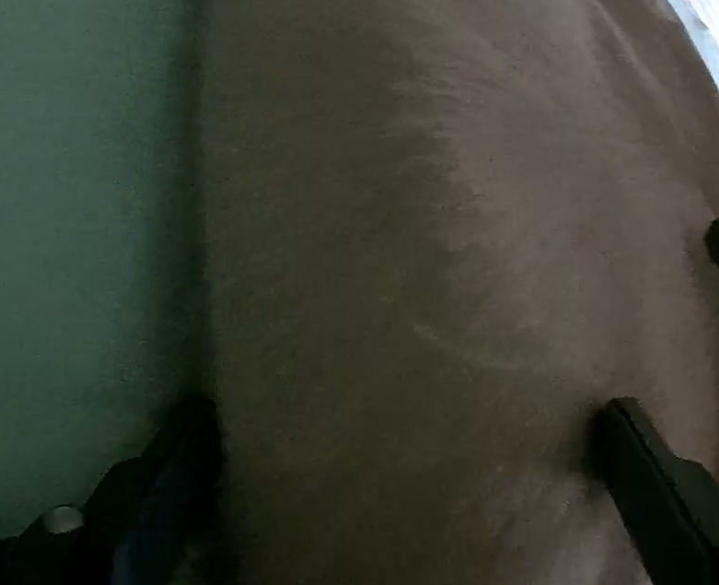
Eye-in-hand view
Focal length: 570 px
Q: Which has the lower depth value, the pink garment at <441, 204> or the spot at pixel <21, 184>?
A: the spot at pixel <21, 184>
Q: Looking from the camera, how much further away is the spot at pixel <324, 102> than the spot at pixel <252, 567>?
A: about 2.0 centimeters
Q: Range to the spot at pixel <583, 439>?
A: about 11.3 centimeters
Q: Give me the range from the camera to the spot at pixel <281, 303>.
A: about 10.1 centimeters
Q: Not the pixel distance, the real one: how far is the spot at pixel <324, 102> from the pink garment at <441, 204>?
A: about 3.1 centimeters
